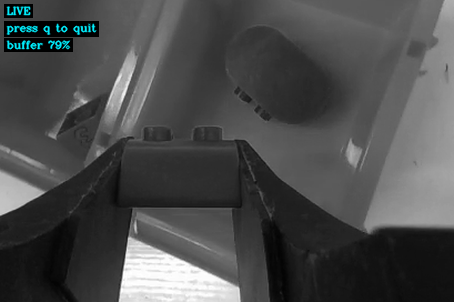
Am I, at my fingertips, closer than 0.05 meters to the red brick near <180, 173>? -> yes
